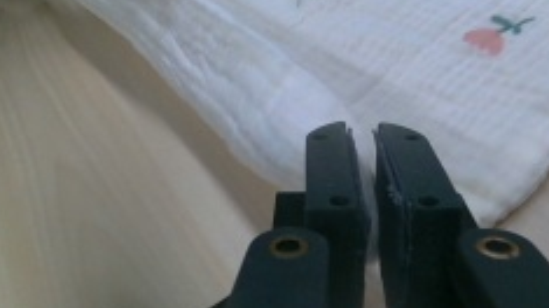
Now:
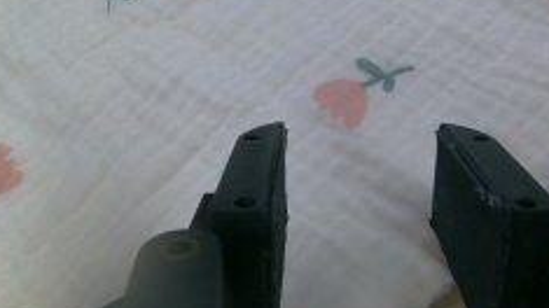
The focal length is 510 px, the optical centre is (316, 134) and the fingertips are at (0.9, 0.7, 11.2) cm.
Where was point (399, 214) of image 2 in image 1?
[537, 101]
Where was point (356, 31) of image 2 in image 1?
[488, 0]
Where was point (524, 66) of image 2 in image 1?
out of view
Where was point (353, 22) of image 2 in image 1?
out of view
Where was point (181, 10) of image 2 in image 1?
out of view
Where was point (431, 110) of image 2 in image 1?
out of view
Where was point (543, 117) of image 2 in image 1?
out of view
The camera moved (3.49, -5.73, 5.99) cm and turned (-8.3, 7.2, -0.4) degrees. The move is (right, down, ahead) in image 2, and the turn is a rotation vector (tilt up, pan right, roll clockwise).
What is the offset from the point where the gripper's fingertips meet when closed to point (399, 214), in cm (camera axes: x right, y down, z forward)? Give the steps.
In image 1: (537, 101)
Lens distortion: small
With the camera's turn undone = (537, 101) rotated by (8.3, -7.2, 0.4) degrees = (468, 30)
Parallax in y = 30 - 214 = -184 px
Pixels from centre = 30 - 134 = -104 px
Depth = (focal length × move down - pixels from centre × move ahead) / parallax = (510 × (-5.73) - (-104) × 5.99) / (-184) = (-2922.3 - (-622.96)) / (-184) = -2299.34 / (-184) = 12.5 cm
Right of the camera = (x - centre x) × depth / focal length = (399 - 316) × 12.5 / 510 = 2.0 cm
Down from the camera = (y - centre y) × depth / focal length = (214 - 134) × 12.5 / 510 = 2.0 cm
Offset = (right, down, depth) - fingertips = (2.0, 2.0, 12.5) - (0.9, 0.7, 11.2) = (1.1, 1.3, 1.3) cm
Is that point where the fingertips would close? maybe
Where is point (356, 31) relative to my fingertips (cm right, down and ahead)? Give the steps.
In image 1: (488, 0)
Lens distortion: small
With the camera's turn undone = (488, 0) rotated by (8.3, -7.2, 0.4) degrees = (427, -75)
Parallax in y = -75 - 31 = -106 px
Pixels from centre = -75 - 134 = -209 px
Depth = (focal length × move down - pixels from centre × move ahead) / parallax = (510 × (-5.73) - (-209) × 5.99) / (-106) = (-2922.3 - (-1251.91)) / (-106) = -1670.39 / (-106) = 15.8 cm
Right of the camera = (x - centre x) × depth / focal length = (356 - 316) × 15.8 / 510 = 1.2 cm
Down from the camera = (y - centre y) × depth / focal length = (31 - 134) × 15.8 / 510 = -3.2 cm
Offset = (right, down, depth) - fingertips = (1.2, -3.2, 15.8) - (0.9, 0.7, 11.2) = (0.3, -3.9, 4.6) cm
Is that point where the fingertips would close? no
